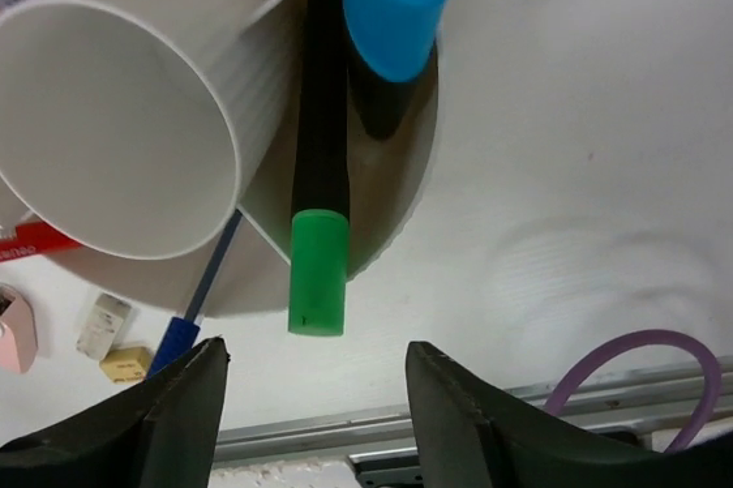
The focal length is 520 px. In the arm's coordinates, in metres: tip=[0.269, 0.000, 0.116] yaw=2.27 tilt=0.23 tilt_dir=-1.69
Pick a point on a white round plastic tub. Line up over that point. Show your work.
White round plastic tub: pixel (253, 282)
Where the gripper would land: (355, 167)
Gap right in the picture ≈ -0.027 m
Gap up in the picture ≈ -0.005 m
Picture right, in the arm's axes = (cos(yaw), sin(yaw)) = (cos(2.27), sin(2.27)) = (-0.644, 0.765)
Picture up, in the arm's axes = (-sin(yaw), cos(yaw)) = (-0.765, -0.644)
Move = gap right × picture right + gap up × picture up = -0.027 × (-0.644, 0.765) + (-0.005) × (-0.765, -0.644) = (0.021, -0.017) m
Target = tip + move = (0.269, 0.000) + (0.021, -0.017) = (0.290, -0.017) m
Distance to move = √(0.021² + (-0.017)²) = 0.027 m
Lined up to begin with (within 0.02 m)? 0.027 ≥ 0.02, so no
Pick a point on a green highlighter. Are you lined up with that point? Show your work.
Green highlighter: pixel (318, 215)
Where the gripper would land: (355, 167)
Gap right in the picture ≈ 0.001 m
Gap up in the picture ≈ 0.038 m, after correcting for the viewing angle (in raw pixels, the point is below the landing spot)
Picture right, in the arm's axes = (cos(yaw), sin(yaw)) = (cos(2.27), sin(2.27)) = (-0.644, 0.765)
Picture up, in the arm's axes = (-sin(yaw), cos(yaw)) = (-0.765, -0.644)
Move = gap right × picture right + gap up × picture up = 0.001 × (-0.644, 0.765) + 0.038 × (-0.765, -0.644) = (-0.030, -0.024) m
Target = tip + move = (0.269, 0.000) + (-0.030, -0.024) = (0.239, -0.024) m
Distance to move = √((-0.030)² + (-0.024)²) = 0.038 m
Lined up (within 0.02 m)? 0.038 ≥ 0.02, so no
